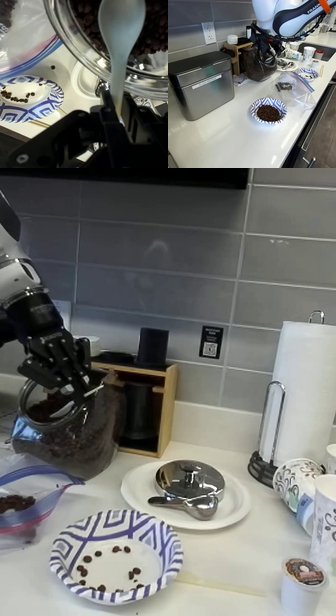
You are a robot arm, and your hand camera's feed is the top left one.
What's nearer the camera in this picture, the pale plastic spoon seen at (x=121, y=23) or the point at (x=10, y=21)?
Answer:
pale plastic spoon seen at (x=121, y=23)
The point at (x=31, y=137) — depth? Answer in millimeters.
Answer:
574
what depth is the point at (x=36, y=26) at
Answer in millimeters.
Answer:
252
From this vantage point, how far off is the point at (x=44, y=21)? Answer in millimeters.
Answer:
241
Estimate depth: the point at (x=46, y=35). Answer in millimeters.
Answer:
238
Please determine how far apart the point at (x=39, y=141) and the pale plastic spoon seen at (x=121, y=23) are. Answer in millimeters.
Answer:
104
